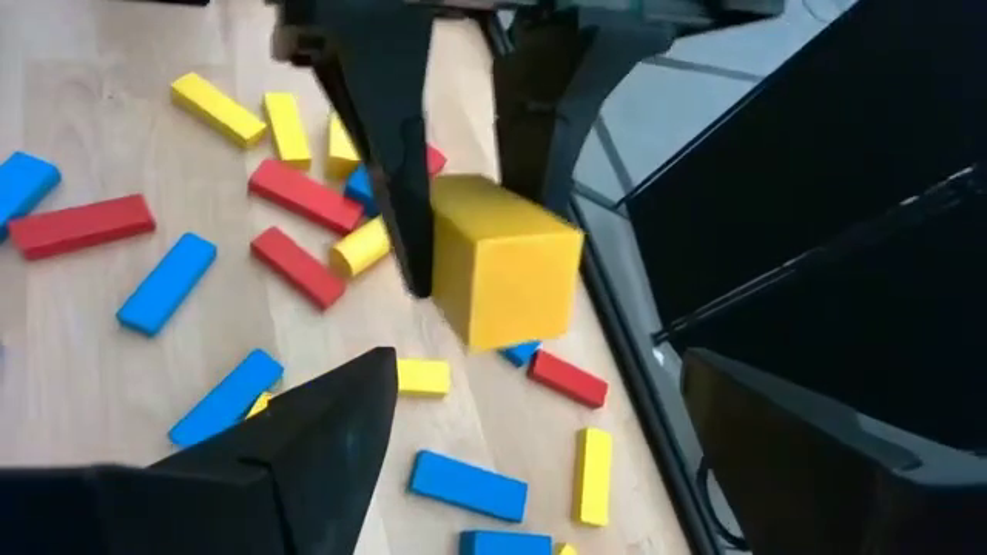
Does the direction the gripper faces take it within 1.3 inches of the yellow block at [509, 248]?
yes

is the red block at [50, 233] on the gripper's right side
no

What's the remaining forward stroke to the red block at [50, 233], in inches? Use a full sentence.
The approach-axis offset between the TCP and the red block at [50, 233] is 8.7 inches.

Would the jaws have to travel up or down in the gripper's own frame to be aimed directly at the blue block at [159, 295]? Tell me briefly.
It's down in the gripper's frame.

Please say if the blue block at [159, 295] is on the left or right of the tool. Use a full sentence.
Relative to the gripper, the blue block at [159, 295] is on the left.

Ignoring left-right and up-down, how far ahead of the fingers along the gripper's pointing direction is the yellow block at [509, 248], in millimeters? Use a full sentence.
The approach depth from the fingertips to the yellow block at [509, 248] is about 16 millimeters.

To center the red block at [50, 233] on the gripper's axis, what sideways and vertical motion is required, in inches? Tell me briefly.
You'd move 12.1 inches to the left and 1.2 inches down.

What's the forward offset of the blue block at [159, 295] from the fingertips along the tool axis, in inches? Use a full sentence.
The axial distance from the jaws to the blue block at [159, 295] is 8.6 inches.

